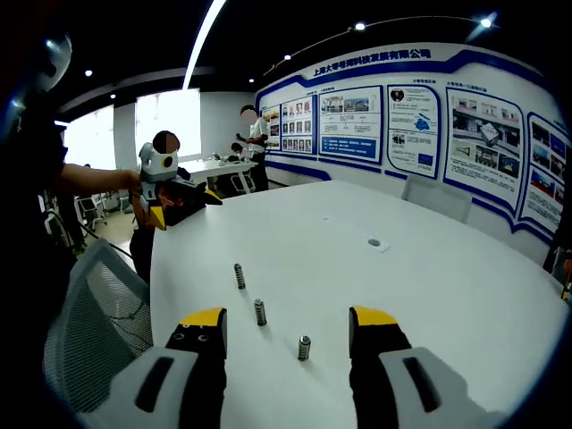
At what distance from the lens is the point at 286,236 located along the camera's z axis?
22.24 inches

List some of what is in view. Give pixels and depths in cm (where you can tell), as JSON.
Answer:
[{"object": "springs", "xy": [260, 313], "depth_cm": 26.8}, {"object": "mesh chair", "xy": [98, 323]}]

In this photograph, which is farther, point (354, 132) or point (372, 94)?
point (354, 132)

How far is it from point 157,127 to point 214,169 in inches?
116.26

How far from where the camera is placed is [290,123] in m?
3.379

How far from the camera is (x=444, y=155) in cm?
137.5

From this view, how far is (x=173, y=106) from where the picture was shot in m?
3.269

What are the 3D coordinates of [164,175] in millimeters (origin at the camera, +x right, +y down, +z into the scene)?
(-252, -92, 315)

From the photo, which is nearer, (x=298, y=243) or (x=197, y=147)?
(x=298, y=243)

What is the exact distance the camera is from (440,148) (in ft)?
4.593

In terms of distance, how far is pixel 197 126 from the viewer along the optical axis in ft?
12.465

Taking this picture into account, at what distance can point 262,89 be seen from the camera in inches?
153.79

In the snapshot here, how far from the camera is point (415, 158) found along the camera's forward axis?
1.697 metres

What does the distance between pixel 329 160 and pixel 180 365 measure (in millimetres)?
3057

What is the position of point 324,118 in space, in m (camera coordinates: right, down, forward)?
(0.567, -1.631, 2.643)

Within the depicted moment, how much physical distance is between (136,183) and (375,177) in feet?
8.115

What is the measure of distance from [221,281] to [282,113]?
12.887 ft

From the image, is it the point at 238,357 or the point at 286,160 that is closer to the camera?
the point at 238,357
